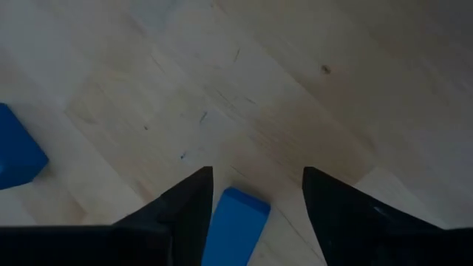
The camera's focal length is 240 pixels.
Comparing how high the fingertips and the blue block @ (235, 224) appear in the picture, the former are higher.
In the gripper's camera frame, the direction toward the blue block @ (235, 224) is down.
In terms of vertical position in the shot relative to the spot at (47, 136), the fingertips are further down.
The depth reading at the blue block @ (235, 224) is 13.8 centimeters.
